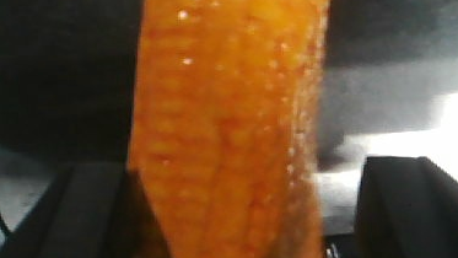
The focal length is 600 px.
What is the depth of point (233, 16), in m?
0.11
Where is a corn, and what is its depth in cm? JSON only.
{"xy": [235, 69], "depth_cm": 10.6}
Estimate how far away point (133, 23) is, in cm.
15.7
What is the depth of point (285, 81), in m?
0.11
